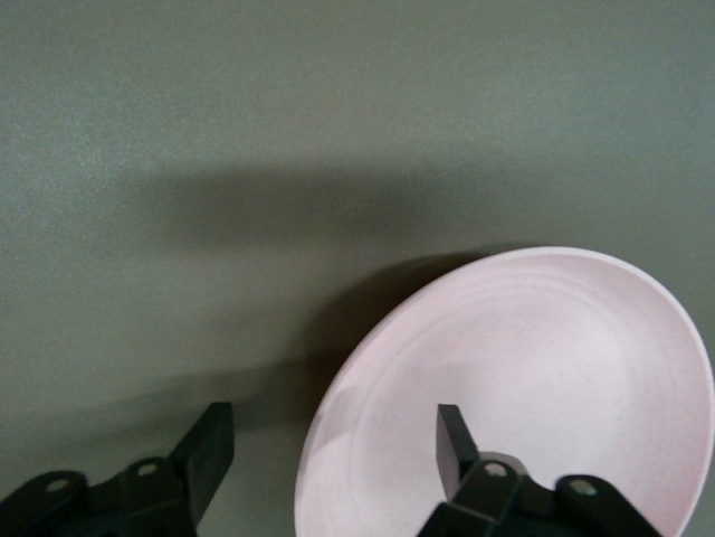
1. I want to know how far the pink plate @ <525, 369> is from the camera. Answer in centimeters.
approximately 20.6 cm
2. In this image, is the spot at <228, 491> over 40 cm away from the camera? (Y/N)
N
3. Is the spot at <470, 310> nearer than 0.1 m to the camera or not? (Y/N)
N
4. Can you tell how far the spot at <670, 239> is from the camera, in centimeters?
approximately 22.8 cm
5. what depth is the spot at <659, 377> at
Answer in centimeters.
approximately 21.3 cm
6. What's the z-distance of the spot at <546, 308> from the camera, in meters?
approximately 0.199 m
